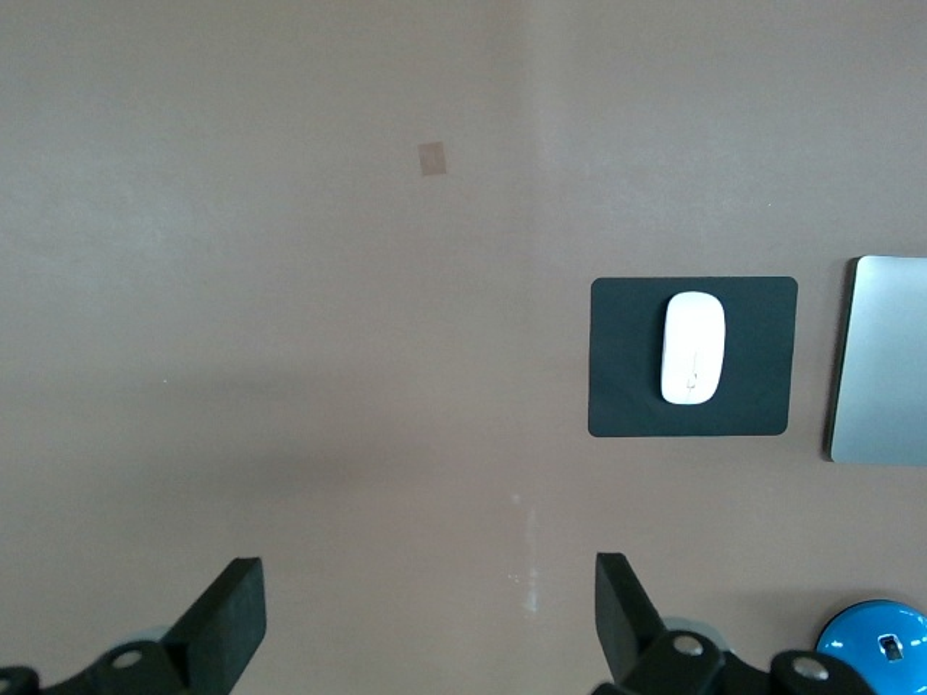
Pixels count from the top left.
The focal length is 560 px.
How long is the mouse seen at (693, 329) in metres? Just the number.
Answer:
0.112
What does the mouse seen at (693, 329) measure across in metres? Just the number.
Answer:
0.059
Tell me how far into the scene the mouse seen at (693, 329) sits, measured from the camera. (Unit: metres) Just the number.
Answer:
0.548
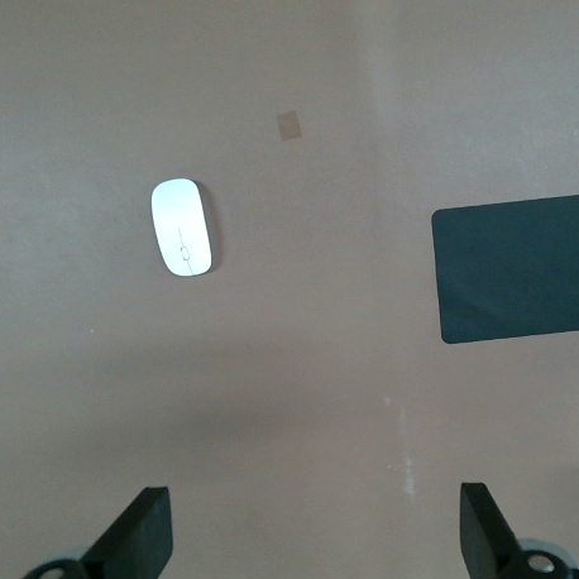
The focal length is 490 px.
Tell me how far into the scene the mouse sits, measured from the camera. (Unit: metres) Just the number.
Answer:
0.572
